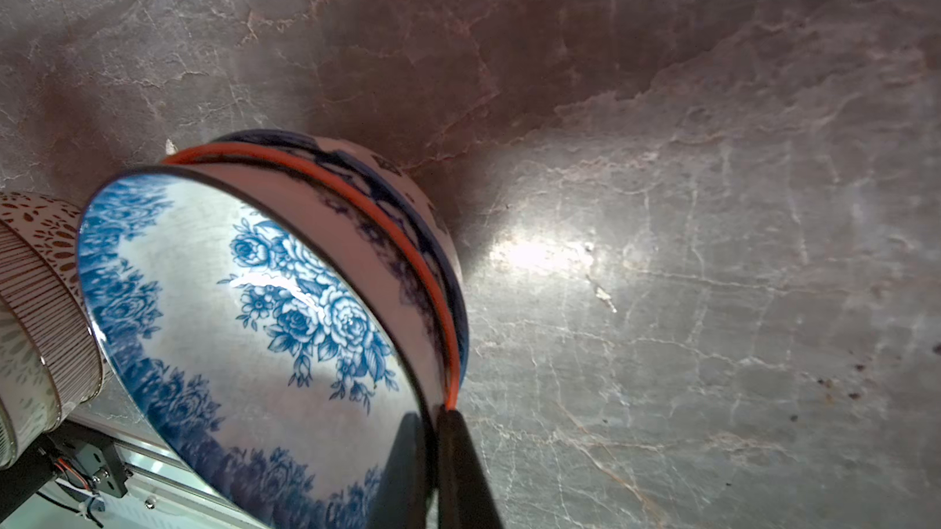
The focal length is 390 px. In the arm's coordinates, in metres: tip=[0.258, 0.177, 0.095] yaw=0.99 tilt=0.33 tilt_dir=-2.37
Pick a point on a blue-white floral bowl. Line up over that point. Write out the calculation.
Blue-white floral bowl: at (269, 305)
Spot straight below the gripper: (493, 261)
Offset right in the image ≈ -0.080 m
Offset up in the image ≈ -0.009 m
Image right, in the arm's axes = (cos(yaw), sin(yaw)) = (cos(0.99), sin(0.99)) = (0.549, 0.836)
Image up, in the arm's axes = (-sin(yaw), cos(yaw)) = (-0.836, 0.549)
Move = offset right × image right + offset up × image up = -0.080 × (0.549, 0.836) + (-0.009) × (-0.836, 0.549) = (-0.036, -0.072) m
New position = tip + move = (0.258, 0.177) + (-0.036, -0.072) = (0.222, 0.105) m
Distance to move = √((-0.036)² + (-0.072)²) = 0.080 m
Lined up before moving (within 0.02 m)? 0.080 ≥ 0.02, so no
